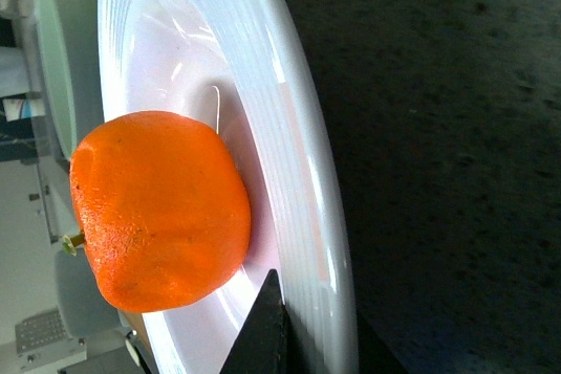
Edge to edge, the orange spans 0.056 m.
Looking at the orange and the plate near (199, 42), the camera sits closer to the orange.
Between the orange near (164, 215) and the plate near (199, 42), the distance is 0.070 m.
